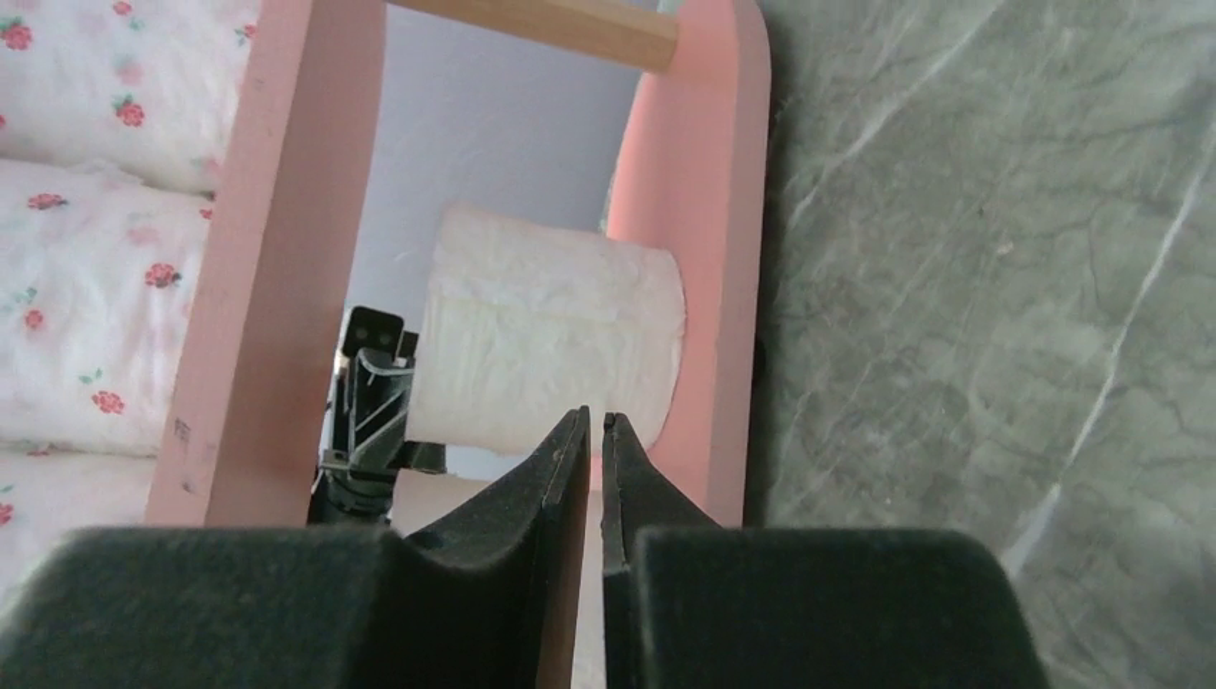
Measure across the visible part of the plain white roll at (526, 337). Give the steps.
Actual size ≈ 10.1 cm
Endpoints: (423, 320), (679, 363)
Size in pixels = sqrt((679 - 423)^2 + (363 - 320)^2) = 260 px
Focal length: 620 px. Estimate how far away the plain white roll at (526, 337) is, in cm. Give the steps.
Distance from the camera = focal length * actual size / size in pixels = 620 * 10.1 / 260 = 24.1 cm
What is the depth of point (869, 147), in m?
0.202
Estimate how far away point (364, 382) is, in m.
0.427
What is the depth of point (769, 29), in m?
0.287
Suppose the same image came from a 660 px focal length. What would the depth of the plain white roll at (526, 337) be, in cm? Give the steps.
Distance from the camera = focal length * actual size / size in pixels = 660 * 10.1 / 260 = 25.6 cm
